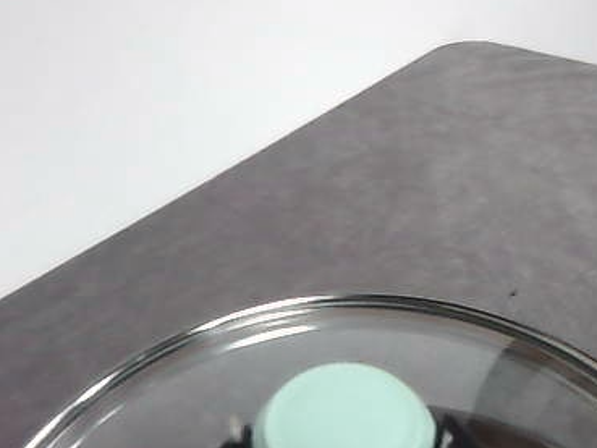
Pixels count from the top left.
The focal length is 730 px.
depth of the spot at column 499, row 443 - 168 mm
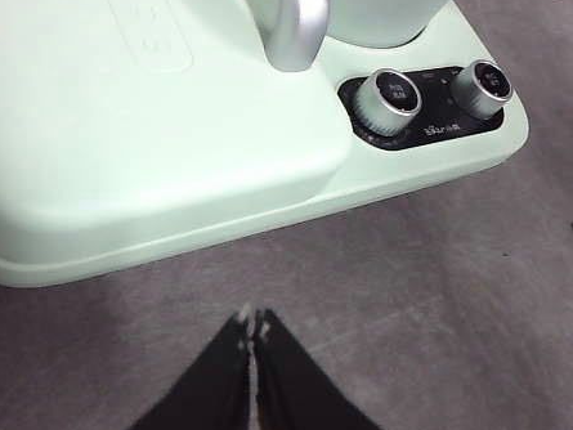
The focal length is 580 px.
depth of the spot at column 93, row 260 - 227 mm
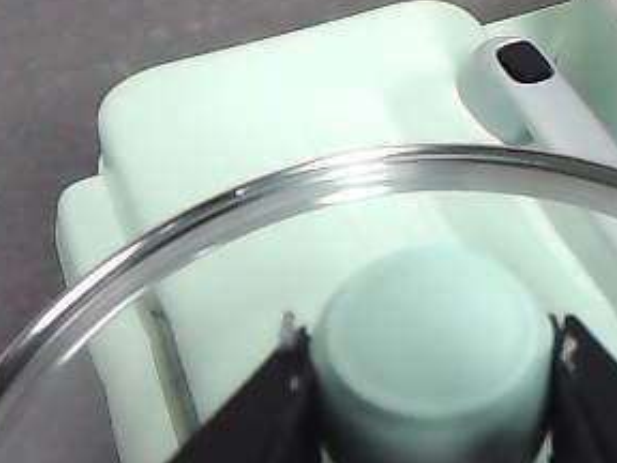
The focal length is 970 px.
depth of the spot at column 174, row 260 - 188 mm
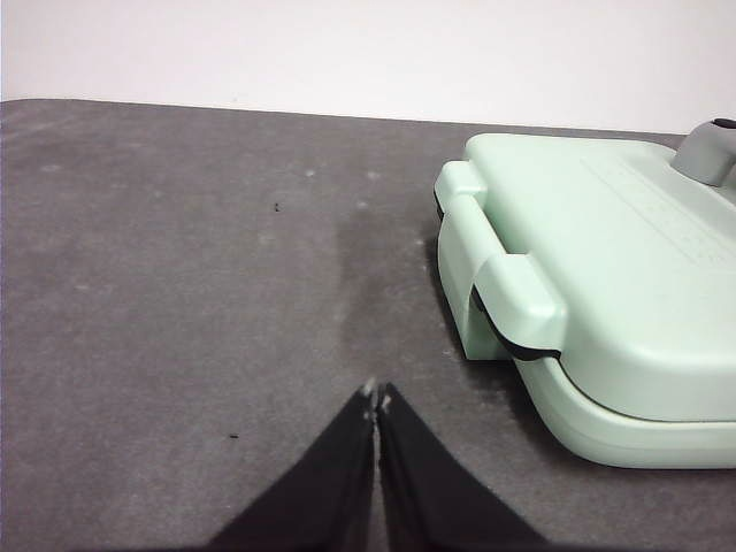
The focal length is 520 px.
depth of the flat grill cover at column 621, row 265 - 243 mm
